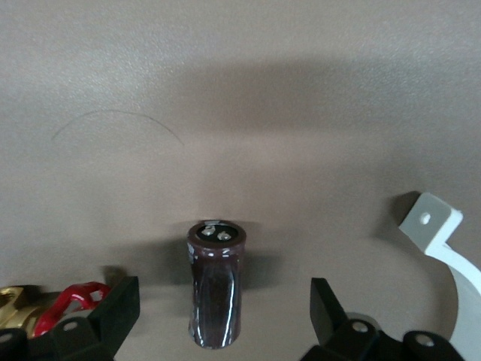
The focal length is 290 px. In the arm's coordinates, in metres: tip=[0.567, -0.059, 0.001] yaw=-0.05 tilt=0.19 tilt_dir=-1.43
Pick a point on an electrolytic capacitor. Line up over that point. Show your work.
Electrolytic capacitor: pixel (216, 286)
Going straight down, the gripper lands at: (224, 293)
Error right in the picture ≈ -0.003 m
Error up in the picture ≈ 0.017 m
Picture right, in the arm's axes = (cos(yaw), sin(yaw)) = (cos(-0.05), sin(-0.05)) = (0.999, -0.050)
Picture up, in the arm's axes = (-sin(yaw), cos(yaw)) = (0.050, 0.999)
Move = error right × picture right + error up × picture up = -0.003 × (0.999, -0.050) + 0.017 × (0.050, 0.999) = (-0.002, 0.017) m
Goal = tip + move = (0.567, -0.059) + (-0.002, 0.017) = (0.565, -0.042) m
Length of the move = √((-0.002)² + 0.017²) = 0.017 m
Lined up before moving (within 0.02 m)? 0.017 < 0.02, so yes
